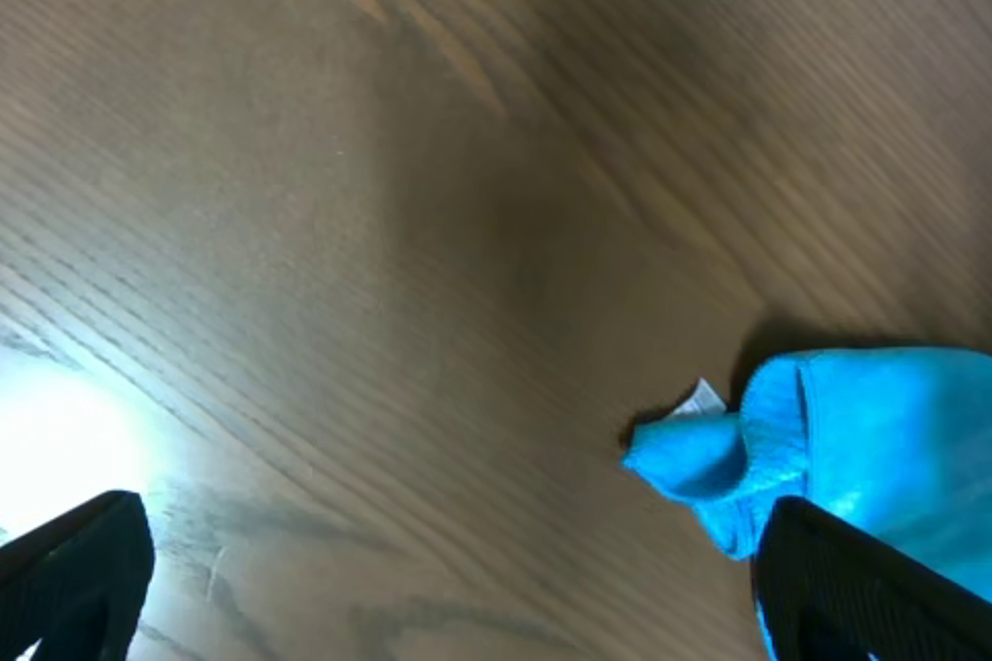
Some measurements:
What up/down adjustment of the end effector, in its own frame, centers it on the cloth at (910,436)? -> You'd move 0.143 metres down.
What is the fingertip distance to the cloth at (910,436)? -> Around 0.343 metres, I'd say.
